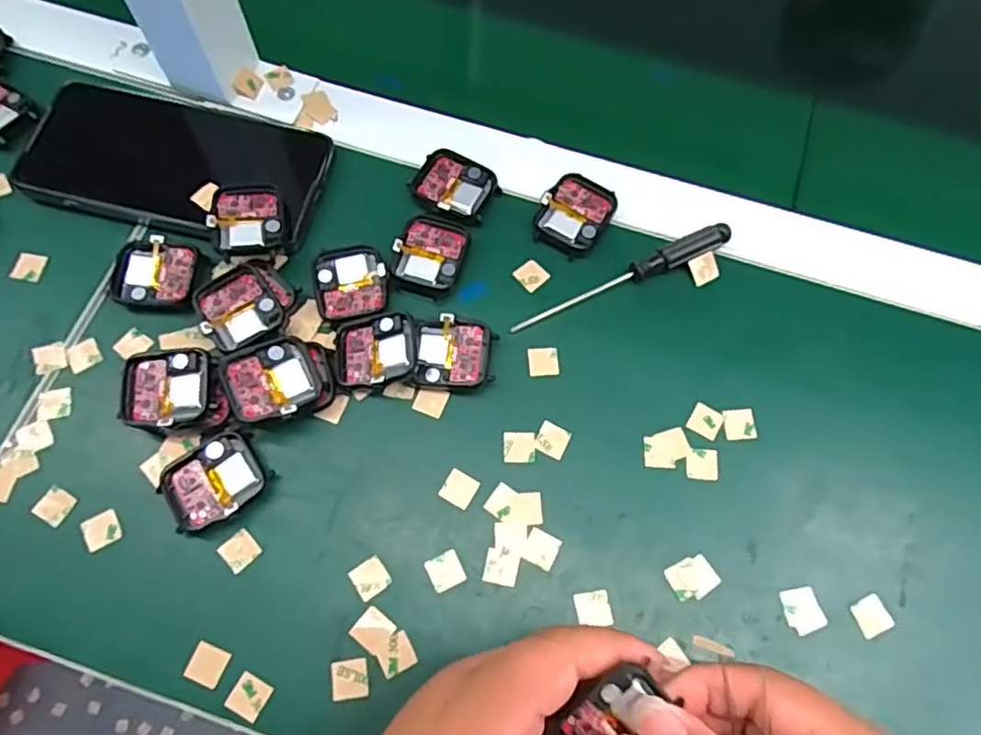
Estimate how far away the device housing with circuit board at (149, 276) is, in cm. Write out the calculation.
Opposite edges: (112, 271), (195, 271)
Real size across the view: about 4.4 cm
Size in pixels = 195 - 112 = 83 px
Focal length: about 650 px
Distance = focal length * real size / size in pixels = 650 * 4.4 / 83 = 34.5 cm
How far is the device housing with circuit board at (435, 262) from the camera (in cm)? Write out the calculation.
Opposite edges: (439, 219), (415, 292)
Real size across the view: about 4.2 cm
Size in pixels = sqrt((439 - 415)^2 + (292 - 219)^2) = 77 px
Distance = focal length * real size / size in pixels = 650 * 4.2 / 77 = 35.5 cm
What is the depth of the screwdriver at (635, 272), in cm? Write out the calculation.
Opposite edges: (509, 332), (730, 227)
Real size across the view: about 13.2 cm
Size in pixels = sqrt((730 - 509)^2 + (332 - 227)^2) = 245 px
Distance = focal length * real size / size in pixels = 650 * 13.2 / 245 = 35.0 cm
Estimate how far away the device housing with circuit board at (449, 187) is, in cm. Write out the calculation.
Opposite edges: (426, 158), (500, 193)
Real size across the view: about 4.7 cm
Size in pixels = sqrt((500 - 426)^2 + (193 - 158)^2) = 82 px
Distance = focal length * real size / size in pixels = 650 * 4.7 / 82 = 37.3 cm
